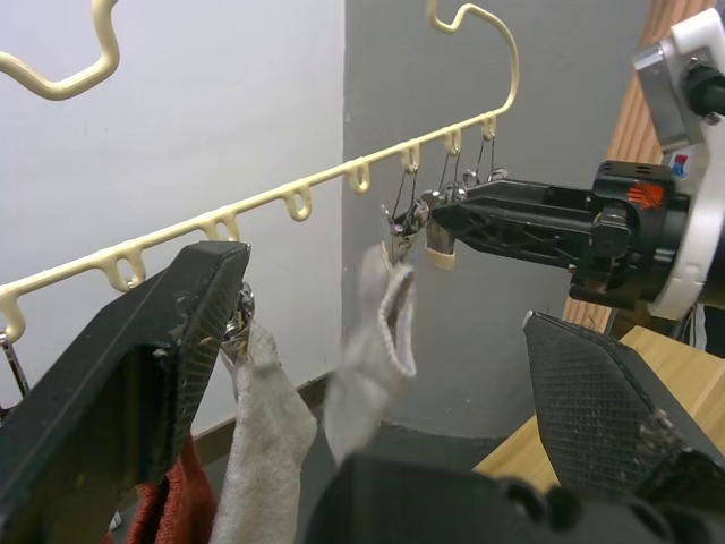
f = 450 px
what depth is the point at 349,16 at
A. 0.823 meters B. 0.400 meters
A
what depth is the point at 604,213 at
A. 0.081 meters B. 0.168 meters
B
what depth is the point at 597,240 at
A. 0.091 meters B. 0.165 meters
B
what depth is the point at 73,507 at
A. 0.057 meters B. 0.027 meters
A
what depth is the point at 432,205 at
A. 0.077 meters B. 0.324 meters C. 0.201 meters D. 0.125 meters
C
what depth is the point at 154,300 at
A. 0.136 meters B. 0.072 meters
B
